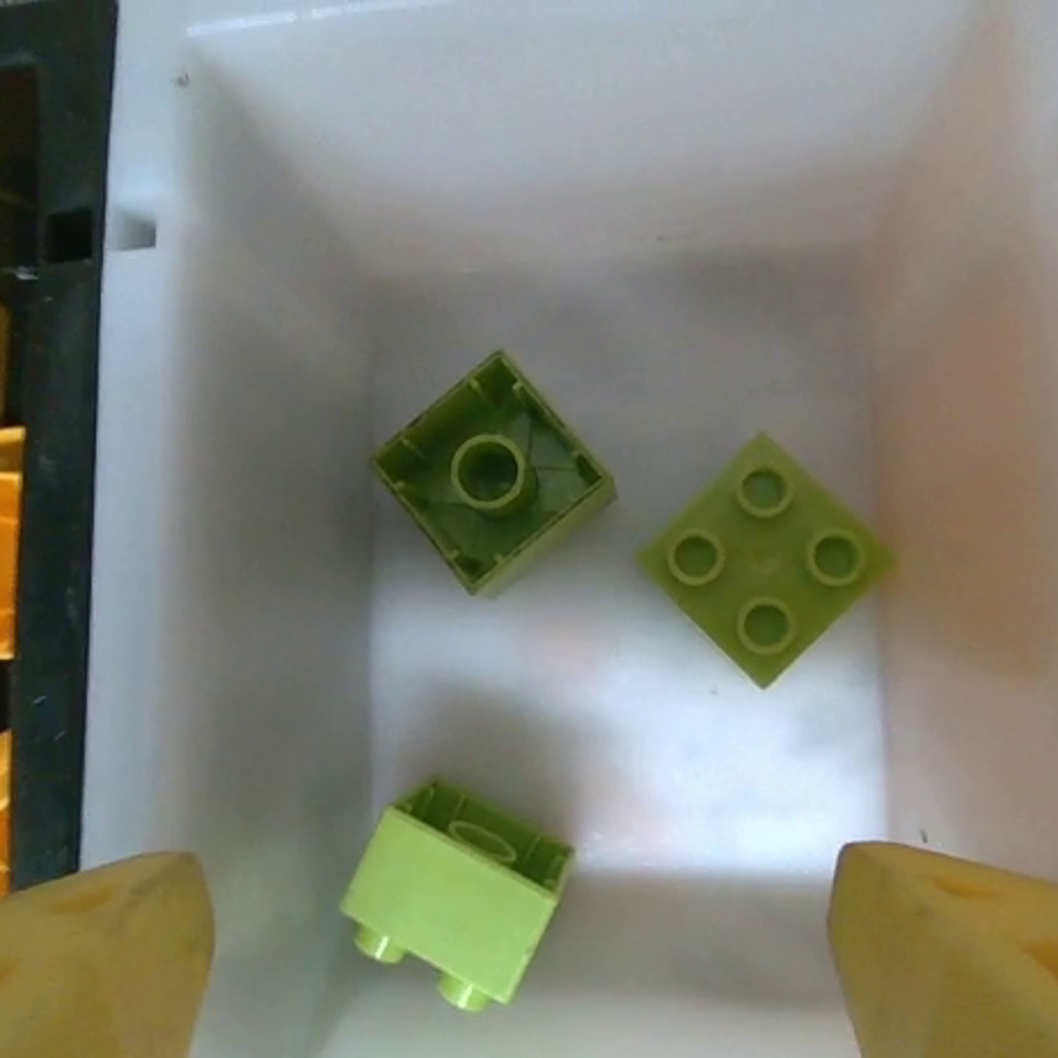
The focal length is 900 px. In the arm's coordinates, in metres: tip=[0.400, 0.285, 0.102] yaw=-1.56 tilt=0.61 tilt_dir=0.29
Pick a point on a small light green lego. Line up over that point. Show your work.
Small light green lego: at (454, 887)
Where the gripper would land: (598, 793)
Offset right in the image ~ -0.020 m
Offset up in the image ~ -0.011 m
Image right, in the arm's axes = (cos(yaw), sin(yaw)) = (cos(-1.56), sin(-1.56)) = (0.011, -1.000)
Image up, in the arm's axes = (-sin(yaw), cos(yaw)) = (1.000, 0.011)
Move = offset right * image right + offset up * image up = -0.020 * (0.011, -1.000) + (-0.011) * (1.000, 0.011) = (-0.011, 0.020) m
New position = tip + move = (0.400, 0.285) + (-0.011, 0.020) = (0.389, 0.305) m
Distance to move = sqrt((-0.011)**2 + 0.020**2) = 0.023 m
Lined up before moving (within 0.02 m)? 0.023 >= 0.02, so no
